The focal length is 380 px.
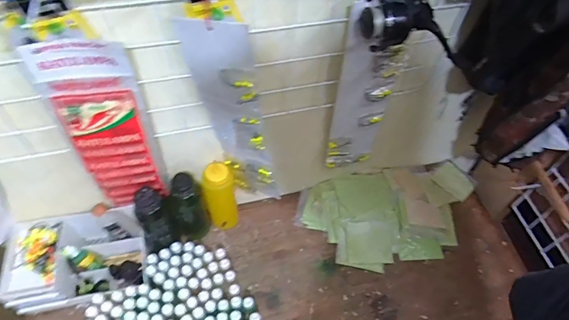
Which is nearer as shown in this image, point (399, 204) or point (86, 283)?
point (86, 283)

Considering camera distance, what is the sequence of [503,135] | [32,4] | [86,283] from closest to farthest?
[32,4] < [503,135] < [86,283]

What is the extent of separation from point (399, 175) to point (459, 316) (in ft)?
1.082

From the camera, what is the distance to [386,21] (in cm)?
48.5

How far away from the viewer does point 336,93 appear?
660 mm

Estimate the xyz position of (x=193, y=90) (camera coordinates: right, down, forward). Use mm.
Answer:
(-134, -103, 565)

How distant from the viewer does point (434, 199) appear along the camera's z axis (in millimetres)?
890

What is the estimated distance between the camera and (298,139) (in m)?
0.788

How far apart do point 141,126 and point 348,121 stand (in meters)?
0.365

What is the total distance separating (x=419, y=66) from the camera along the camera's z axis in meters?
0.634

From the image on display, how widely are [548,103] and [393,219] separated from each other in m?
0.383

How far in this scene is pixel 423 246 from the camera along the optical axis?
2.690 feet

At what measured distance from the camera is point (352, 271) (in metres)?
0.794

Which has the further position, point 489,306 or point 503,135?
point 489,306

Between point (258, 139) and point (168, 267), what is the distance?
13.20 inches

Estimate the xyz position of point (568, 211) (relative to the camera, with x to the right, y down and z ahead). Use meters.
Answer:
(0.548, 0.099, 0.735)

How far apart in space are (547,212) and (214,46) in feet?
2.438

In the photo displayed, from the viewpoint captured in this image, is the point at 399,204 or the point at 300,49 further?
the point at 399,204

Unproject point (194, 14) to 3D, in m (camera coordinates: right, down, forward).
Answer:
(-0.108, -0.175, 0.460)

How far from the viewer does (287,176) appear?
90.8cm

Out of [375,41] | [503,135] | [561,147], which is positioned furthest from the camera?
[503,135]

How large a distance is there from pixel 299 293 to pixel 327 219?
0.551ft

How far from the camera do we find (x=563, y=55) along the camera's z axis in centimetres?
54.8
